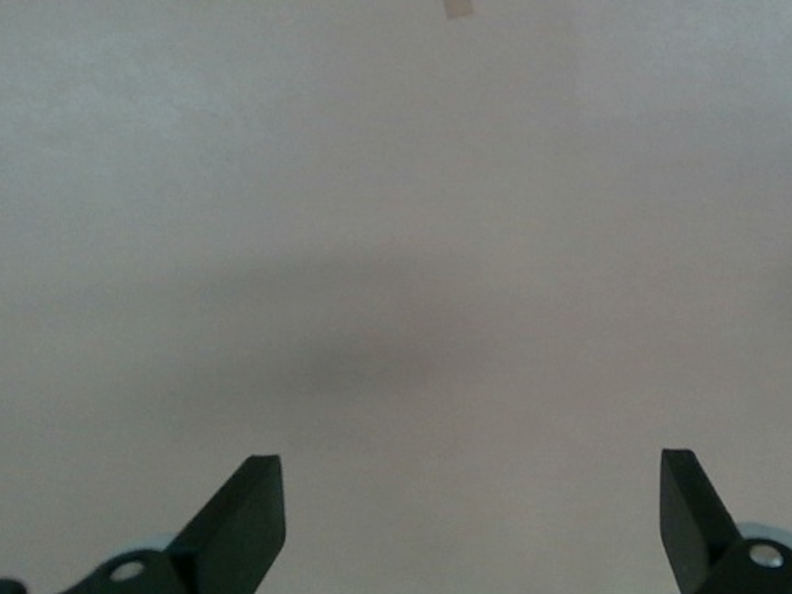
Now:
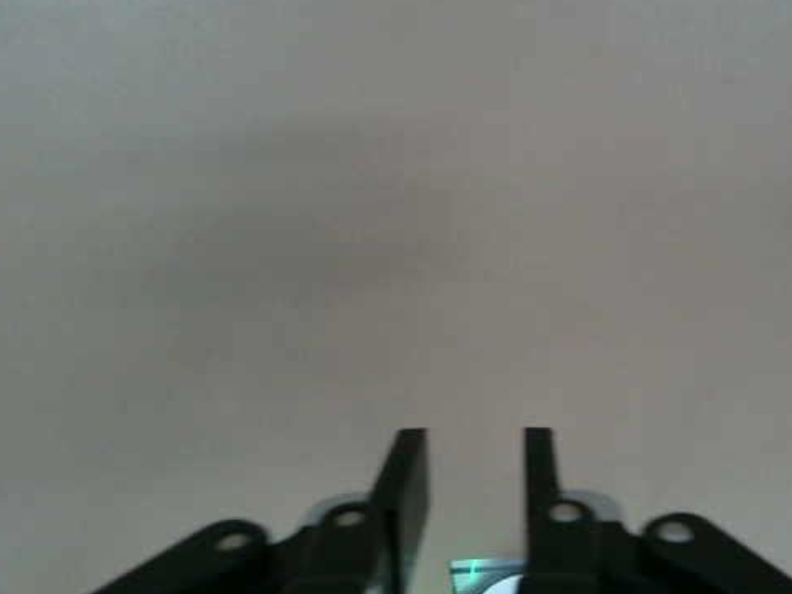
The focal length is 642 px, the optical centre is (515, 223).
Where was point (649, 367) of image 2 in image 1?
[638, 434]
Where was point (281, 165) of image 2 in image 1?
[295, 246]
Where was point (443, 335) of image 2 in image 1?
[441, 405]
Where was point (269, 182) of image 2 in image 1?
[284, 261]
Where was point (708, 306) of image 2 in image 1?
[691, 372]
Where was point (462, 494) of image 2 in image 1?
[461, 571]
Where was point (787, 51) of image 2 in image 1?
[743, 137]
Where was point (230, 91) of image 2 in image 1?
[253, 180]
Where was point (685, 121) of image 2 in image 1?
[657, 199]
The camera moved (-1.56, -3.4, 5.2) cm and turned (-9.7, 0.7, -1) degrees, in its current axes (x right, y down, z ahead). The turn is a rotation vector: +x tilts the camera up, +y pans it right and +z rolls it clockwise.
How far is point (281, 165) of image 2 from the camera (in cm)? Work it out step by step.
Same point in image 1: (295, 246)
Lens distortion: small
Corrected for the turn = (295, 246) rotated by (9.7, -0.7, 1) degrees = (285, 133)
Shift in y = 133 − 165 = -32 px
Pixels from centre = 133 − 223 = -90 px
Depth = (focal length × move down − pixels from centre × move ahead) / shift = (642 × (-3.4) − (-90) × 5.2) / (-32) = (-2182.8 − (-468)) / (-32) = -1714.8 / (-32) = 53.6 cm
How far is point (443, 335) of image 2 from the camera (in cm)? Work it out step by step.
Same point in image 1: (441, 405)
Lens distortion: small
Corrected for the turn = (441, 405) rotated by (9.7, -0.7, 1) degrees = (433, 291)
Shift in y = 291 − 335 = -44 px
Pixels from centre = 291 − 223 = 68 px
Depth = (focal length × move down − pixels from centre × move ahead) / shift = (642 × (-3.4) − 68 × 5.2) / (-44) = (-2182.8 − 353.6) / (-44) = -2536.4 / (-44) = 57.6 cm
